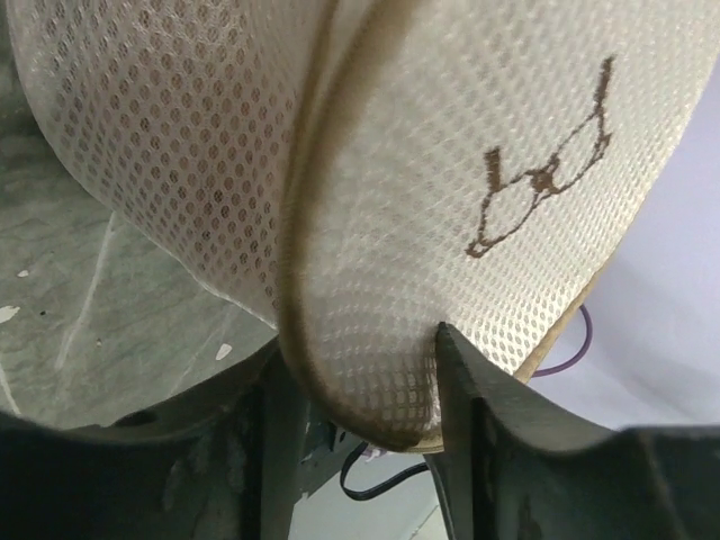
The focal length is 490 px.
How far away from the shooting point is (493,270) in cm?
13.5

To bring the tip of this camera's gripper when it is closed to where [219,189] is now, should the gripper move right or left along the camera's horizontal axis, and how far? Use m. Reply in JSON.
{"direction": "left", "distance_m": 0.039}

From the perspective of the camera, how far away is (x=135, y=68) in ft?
0.383

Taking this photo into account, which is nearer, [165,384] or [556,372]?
[165,384]

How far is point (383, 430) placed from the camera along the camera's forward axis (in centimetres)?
12.0

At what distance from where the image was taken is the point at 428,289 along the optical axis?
12.2 cm

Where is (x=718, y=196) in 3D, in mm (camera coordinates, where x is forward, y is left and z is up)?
(481, -377, 78)

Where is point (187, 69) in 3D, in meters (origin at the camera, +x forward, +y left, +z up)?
(0.112, 0.039, 0.045)

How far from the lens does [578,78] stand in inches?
4.44

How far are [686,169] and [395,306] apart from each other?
523mm

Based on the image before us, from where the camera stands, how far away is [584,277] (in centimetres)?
16.8

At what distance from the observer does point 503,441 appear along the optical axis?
0.066m

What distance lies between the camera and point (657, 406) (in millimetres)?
585

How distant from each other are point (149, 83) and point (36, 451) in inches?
3.85

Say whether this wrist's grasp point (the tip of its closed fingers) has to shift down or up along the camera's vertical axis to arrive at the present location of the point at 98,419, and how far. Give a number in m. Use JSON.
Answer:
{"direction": "down", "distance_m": 0.046}

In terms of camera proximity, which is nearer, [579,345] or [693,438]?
[693,438]

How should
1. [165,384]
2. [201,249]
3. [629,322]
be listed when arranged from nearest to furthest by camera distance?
[201,249]
[165,384]
[629,322]

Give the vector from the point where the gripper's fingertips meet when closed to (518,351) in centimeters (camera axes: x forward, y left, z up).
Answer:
(0.8, -4.8, -0.9)

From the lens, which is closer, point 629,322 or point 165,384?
point 165,384

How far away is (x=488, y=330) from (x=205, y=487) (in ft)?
0.321

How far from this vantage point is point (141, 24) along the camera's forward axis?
0.113m

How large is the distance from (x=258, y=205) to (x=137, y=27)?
48mm

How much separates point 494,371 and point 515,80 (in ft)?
0.200

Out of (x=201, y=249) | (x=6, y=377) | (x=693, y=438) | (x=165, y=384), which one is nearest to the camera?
(x=693, y=438)

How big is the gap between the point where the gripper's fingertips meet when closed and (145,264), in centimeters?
10.7

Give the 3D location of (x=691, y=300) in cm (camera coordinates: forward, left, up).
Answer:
(52.6, -37.9, -3.5)
